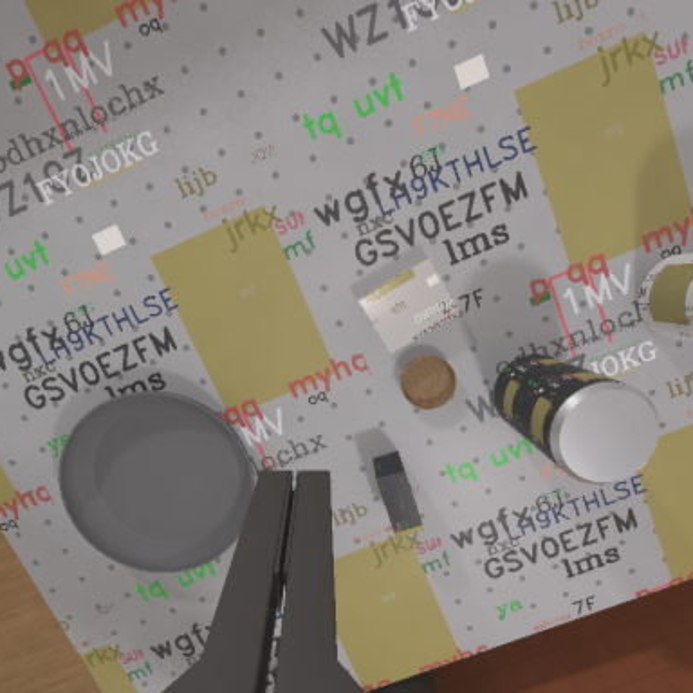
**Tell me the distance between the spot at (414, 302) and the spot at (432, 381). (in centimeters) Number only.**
7.9

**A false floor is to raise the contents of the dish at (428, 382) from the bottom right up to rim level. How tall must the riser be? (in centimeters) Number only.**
0.9

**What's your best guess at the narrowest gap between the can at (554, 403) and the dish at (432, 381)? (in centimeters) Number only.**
3.8

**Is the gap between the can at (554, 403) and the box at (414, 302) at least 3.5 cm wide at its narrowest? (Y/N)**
Y

